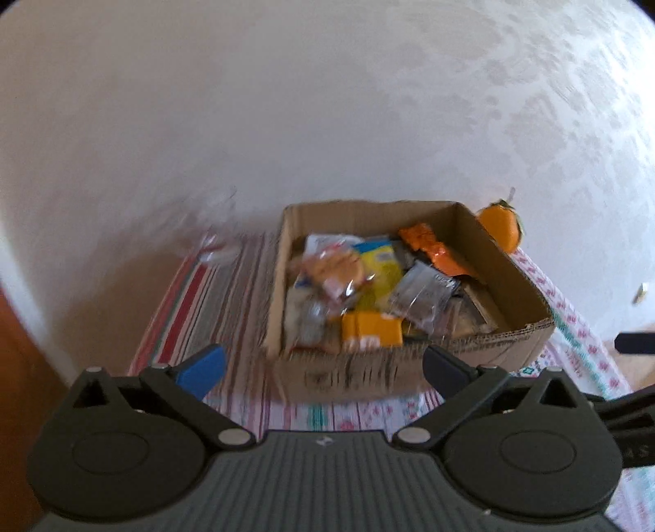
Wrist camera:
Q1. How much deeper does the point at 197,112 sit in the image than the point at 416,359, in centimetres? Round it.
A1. 16

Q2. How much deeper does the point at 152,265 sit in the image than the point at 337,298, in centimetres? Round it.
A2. 21

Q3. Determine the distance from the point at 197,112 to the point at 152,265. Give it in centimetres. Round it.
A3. 29

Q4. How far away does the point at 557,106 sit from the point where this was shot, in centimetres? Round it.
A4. 36

